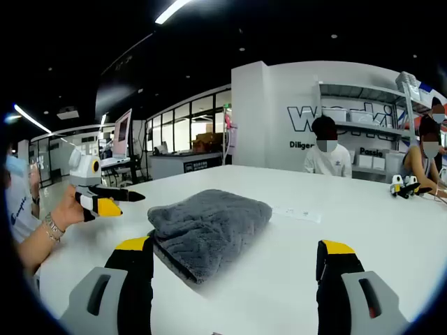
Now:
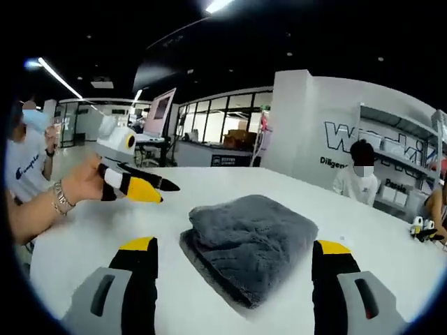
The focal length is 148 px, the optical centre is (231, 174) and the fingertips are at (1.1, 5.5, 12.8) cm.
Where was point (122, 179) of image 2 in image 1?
[92, 201]
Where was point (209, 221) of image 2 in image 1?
[163, 218]
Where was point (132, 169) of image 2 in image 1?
[102, 189]
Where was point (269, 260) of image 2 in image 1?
[209, 240]
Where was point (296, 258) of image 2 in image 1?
[240, 238]
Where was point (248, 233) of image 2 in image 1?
[194, 221]
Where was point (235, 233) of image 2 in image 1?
[184, 223]
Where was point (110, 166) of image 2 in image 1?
[83, 192]
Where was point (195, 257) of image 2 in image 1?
[158, 249]
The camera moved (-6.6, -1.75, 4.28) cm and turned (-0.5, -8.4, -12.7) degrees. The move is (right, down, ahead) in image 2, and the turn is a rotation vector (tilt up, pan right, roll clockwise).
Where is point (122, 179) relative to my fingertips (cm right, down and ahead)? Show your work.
In image 1: (92, 201)
Lens distortion: too large to triangulate
Estimated depth: about 17.3 cm
Right of the camera: about -15.8 cm
Down from the camera: about 0.7 cm
Offset = (right, down, depth) - fingertips = (-15.8, 0.7, 17.3) - (1.1, 5.5, 12.8) = (-16.9, -4.8, 4.5) cm
Would closing now pinch that exact spot? no
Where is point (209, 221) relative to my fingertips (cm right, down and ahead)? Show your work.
In image 1: (163, 218)
Lens distortion: too large to triangulate
Estimated depth: about 20.4 cm
Right of the camera: about -3.1 cm
Down from the camera: about 6.9 cm
Offset = (right, down, depth) - fingertips = (-3.1, 6.9, 20.4) - (1.1, 5.5, 12.8) = (-4.2, 1.4, 7.6) cm
Would closing now pinch that exact spot? no
